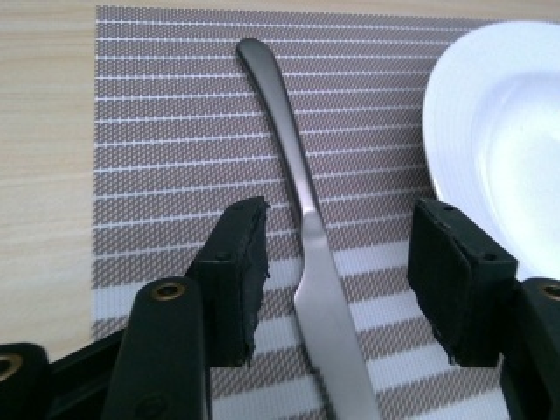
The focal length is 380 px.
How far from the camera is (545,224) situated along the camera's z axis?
0.176 m

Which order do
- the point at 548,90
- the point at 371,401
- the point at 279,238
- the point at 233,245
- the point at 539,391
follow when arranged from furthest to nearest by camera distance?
the point at 548,90, the point at 279,238, the point at 371,401, the point at 233,245, the point at 539,391

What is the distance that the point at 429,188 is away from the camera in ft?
0.605

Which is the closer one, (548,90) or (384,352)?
(384,352)

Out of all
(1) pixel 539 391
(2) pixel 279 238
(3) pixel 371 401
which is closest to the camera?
(1) pixel 539 391

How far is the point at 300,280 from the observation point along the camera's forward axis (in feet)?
0.506

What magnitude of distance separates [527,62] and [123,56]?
21.2cm

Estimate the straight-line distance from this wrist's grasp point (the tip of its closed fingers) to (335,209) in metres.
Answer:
0.060

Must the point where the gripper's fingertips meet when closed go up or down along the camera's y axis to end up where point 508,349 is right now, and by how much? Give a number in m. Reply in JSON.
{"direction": "down", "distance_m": 0.020}

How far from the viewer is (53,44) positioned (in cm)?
18.9

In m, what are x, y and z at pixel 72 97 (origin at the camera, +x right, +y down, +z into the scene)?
(-0.093, -0.051, 0.177)

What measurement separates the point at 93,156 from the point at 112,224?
0.109 ft

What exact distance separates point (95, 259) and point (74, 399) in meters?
0.092

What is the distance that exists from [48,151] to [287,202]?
0.102 meters

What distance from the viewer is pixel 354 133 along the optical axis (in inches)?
7.57

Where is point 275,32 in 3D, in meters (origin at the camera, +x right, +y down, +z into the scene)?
(-0.002, -0.101, 0.217)

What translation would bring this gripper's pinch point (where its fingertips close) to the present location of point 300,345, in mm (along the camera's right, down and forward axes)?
(-10, 44, 31)

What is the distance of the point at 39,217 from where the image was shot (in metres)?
0.151

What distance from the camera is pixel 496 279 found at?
2.76 inches

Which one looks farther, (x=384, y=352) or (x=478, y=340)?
(x=384, y=352)

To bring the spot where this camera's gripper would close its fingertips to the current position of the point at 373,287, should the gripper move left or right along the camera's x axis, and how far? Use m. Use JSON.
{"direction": "right", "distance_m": 0.021}

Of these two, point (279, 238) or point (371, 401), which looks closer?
point (371, 401)

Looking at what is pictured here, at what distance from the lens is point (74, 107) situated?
6.88 inches

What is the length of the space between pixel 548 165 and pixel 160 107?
0.202 metres

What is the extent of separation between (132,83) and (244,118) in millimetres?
55

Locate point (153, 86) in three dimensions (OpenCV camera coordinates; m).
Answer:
(-0.060, -0.059, 0.187)

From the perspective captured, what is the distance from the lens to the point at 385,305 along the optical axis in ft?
0.507
